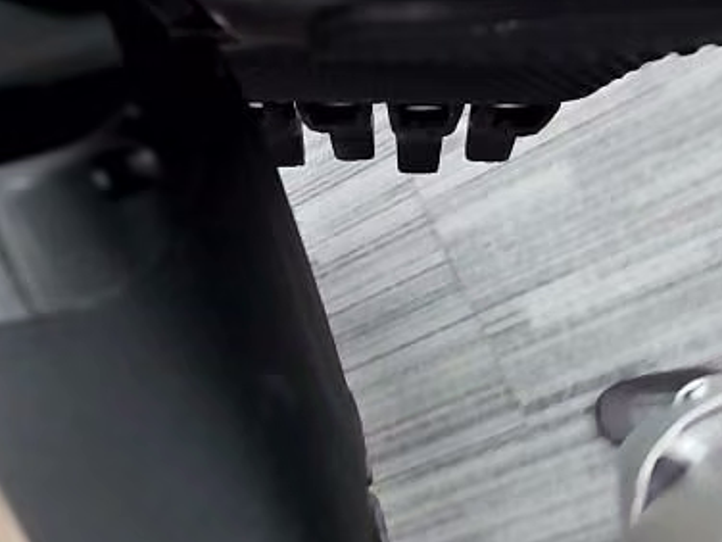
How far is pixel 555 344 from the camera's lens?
57.1 centimetres

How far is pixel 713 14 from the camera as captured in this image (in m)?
0.059

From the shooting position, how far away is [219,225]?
53 millimetres

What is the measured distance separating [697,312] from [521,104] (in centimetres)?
52.4

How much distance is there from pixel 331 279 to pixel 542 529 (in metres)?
0.326

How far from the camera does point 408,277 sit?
62.3cm

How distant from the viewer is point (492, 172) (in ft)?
1.935

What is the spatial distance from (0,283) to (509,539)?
2.061 feet

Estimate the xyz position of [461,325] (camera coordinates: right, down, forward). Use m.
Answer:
(0.104, 0.055, 0.603)

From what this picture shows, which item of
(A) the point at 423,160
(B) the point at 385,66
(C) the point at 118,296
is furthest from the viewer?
(A) the point at 423,160

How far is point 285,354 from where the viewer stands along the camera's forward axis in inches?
2.33

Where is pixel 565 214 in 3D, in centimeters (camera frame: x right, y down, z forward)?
(20.2, -5.7, 56.6)

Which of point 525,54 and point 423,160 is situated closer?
point 525,54

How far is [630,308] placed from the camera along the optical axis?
0.548 m

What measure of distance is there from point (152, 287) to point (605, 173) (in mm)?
574

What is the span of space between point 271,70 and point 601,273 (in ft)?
1.793

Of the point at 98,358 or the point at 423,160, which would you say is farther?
the point at 423,160

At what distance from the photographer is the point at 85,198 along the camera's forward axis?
0.044 m

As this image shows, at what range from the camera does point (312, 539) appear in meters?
0.063

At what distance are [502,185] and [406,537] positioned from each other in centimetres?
37.7

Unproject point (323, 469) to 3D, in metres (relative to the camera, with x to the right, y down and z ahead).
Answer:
(-0.004, 0.021, 0.064)

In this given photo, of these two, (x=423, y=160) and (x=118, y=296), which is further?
(x=423, y=160)

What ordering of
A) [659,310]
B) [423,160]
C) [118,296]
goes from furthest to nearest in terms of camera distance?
1. [659,310]
2. [423,160]
3. [118,296]
